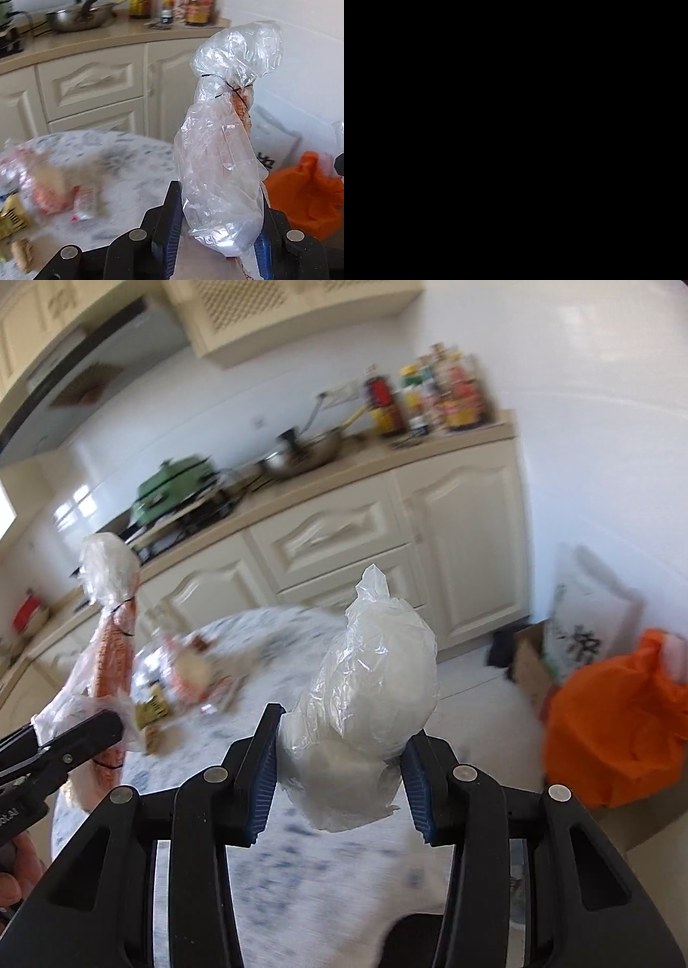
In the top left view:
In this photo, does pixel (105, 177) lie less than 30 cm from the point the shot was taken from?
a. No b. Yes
a
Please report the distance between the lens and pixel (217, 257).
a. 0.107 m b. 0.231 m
a
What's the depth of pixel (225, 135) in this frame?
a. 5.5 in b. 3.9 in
b
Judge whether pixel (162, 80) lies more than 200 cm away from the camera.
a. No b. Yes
a
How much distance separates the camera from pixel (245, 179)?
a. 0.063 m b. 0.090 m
b
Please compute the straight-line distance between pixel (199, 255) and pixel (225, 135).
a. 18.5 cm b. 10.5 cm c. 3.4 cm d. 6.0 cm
d
